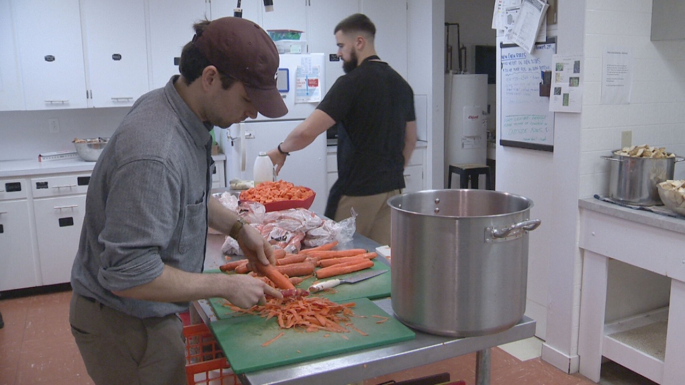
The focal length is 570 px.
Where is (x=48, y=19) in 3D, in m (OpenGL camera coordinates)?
(-2.14, 1.26, -4.14)

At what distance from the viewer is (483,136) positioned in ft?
18.7

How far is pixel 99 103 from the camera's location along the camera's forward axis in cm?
439

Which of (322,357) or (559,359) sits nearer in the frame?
(322,357)

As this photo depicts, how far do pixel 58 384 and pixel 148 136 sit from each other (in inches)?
87.0

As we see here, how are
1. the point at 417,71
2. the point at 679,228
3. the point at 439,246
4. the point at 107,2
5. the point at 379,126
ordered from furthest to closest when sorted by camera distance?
the point at 417,71, the point at 107,2, the point at 379,126, the point at 679,228, the point at 439,246

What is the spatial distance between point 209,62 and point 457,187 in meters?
4.48

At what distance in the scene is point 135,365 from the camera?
142 centimetres

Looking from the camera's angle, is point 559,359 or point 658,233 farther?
point 559,359

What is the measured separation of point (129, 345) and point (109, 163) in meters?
0.47

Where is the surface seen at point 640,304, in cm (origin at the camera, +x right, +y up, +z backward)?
(158, -59, -302)

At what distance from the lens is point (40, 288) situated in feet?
13.9

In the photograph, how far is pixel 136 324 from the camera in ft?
4.56

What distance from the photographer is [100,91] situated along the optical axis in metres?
4.38

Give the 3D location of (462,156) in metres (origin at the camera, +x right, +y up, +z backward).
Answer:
(1.19, 0.35, -5.62)

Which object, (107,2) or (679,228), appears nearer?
(679,228)

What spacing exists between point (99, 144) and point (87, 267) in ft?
10.2

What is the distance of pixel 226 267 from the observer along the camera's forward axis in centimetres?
183

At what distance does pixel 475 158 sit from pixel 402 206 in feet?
14.6

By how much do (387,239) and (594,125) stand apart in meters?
1.15

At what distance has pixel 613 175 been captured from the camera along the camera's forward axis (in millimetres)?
2688

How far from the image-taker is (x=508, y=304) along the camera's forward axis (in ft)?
4.13

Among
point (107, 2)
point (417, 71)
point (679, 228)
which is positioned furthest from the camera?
point (417, 71)
